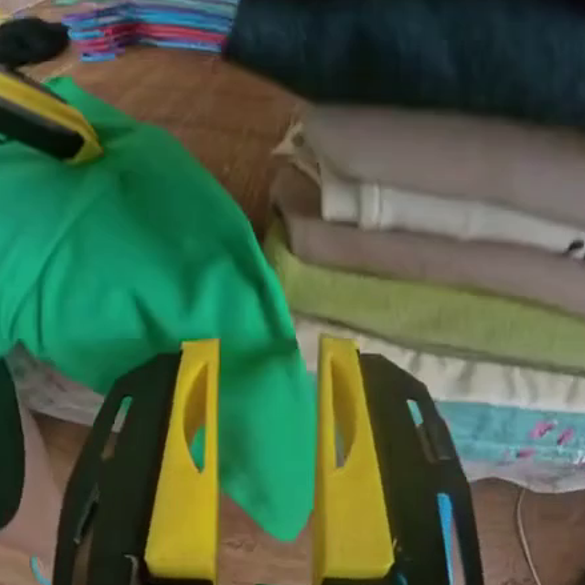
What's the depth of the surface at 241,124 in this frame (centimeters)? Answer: 39.3
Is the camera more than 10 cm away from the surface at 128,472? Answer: No
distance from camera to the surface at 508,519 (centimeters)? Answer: 70.6
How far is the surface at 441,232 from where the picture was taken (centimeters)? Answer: 20.1
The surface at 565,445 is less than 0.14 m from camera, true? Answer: No
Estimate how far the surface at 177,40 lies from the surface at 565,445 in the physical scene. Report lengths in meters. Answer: 0.787
